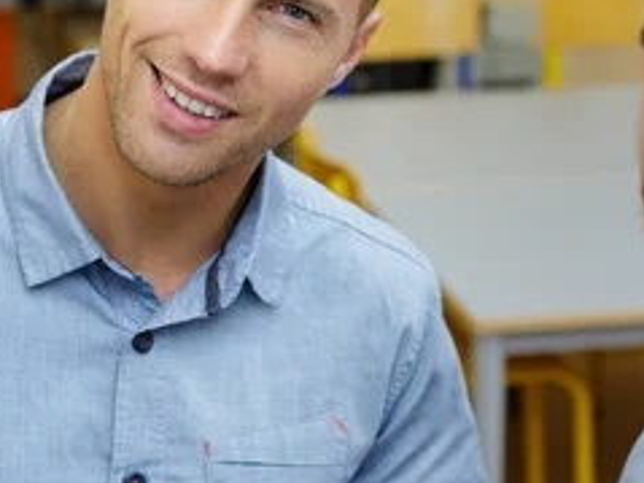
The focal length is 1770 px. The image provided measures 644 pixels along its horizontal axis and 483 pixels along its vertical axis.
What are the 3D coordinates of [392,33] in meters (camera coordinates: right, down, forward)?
(0.18, -0.54, 4.65)

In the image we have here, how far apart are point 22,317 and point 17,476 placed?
13 cm

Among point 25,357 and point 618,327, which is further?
point 618,327

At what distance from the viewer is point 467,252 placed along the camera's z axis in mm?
3338

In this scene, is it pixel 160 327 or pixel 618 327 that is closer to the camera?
pixel 160 327

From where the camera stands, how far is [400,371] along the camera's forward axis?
5.01 feet

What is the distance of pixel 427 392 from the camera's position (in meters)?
1.55

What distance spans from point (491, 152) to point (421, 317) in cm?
254

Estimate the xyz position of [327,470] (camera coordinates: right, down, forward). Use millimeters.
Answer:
(4, 193, 1489)

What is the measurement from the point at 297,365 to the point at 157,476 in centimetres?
16

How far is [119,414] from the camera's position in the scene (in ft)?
4.65

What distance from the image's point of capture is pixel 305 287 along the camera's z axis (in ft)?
4.95

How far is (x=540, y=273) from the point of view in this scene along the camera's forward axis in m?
3.23

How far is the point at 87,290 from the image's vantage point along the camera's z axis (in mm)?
1437

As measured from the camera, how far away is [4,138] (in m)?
1.48

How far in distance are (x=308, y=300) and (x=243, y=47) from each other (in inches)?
9.4

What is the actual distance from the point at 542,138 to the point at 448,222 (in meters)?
0.73

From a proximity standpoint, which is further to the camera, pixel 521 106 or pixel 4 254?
pixel 521 106

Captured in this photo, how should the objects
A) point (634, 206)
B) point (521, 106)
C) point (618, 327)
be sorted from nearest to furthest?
1. point (618, 327)
2. point (634, 206)
3. point (521, 106)

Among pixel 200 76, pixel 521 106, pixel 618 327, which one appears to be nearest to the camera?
pixel 200 76

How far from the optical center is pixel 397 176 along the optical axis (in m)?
3.84

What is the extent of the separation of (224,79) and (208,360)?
241 millimetres

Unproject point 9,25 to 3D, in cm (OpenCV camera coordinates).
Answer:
(-103, -71, 579)
